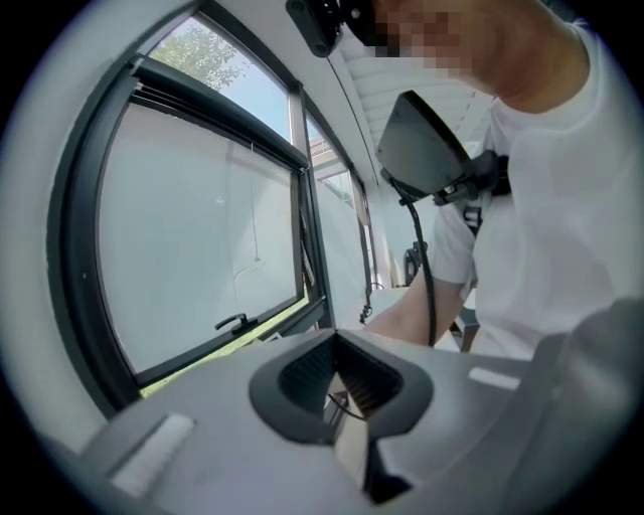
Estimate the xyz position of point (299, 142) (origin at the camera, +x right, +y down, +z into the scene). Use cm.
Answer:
(-14.4, -63.2, 72.5)

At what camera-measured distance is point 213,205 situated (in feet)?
1.380

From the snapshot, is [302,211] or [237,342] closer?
[237,342]

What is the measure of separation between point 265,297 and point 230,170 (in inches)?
19.93

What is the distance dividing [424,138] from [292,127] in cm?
97.5

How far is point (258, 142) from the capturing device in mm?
498

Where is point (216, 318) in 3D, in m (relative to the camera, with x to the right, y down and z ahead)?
(-0.349, 0.203, 0.408)

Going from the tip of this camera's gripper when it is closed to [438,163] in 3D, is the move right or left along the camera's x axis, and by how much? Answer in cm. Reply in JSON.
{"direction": "right", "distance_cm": 9.1}

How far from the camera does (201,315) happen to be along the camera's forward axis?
1.212 feet

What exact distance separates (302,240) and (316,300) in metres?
0.302

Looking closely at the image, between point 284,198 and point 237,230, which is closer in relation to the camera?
point 237,230

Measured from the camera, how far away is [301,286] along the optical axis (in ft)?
2.422

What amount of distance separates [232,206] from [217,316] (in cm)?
37.8

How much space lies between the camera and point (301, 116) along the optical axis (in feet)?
2.399

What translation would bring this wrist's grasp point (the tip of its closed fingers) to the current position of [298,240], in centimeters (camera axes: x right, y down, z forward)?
(-14.0, -12.6, 62.7)

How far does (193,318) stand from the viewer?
34.7 centimetres

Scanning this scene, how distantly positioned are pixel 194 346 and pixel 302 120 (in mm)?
1184

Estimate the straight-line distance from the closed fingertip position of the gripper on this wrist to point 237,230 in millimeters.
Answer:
523

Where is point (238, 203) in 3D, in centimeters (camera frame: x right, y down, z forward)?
(-31.8, -19.1, 50.0)

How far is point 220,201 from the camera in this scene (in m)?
0.441

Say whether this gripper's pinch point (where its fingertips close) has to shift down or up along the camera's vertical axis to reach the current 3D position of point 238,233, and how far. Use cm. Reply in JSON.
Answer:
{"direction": "up", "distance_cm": 13.2}

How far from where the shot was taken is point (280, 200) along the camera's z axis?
0.681 m

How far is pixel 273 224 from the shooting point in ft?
2.102

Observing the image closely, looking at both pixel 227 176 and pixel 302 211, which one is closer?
pixel 227 176

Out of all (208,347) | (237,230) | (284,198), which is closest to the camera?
(208,347)

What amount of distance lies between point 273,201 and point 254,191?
0.341 ft

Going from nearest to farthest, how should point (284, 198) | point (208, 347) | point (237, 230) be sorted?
point (208, 347) < point (237, 230) < point (284, 198)
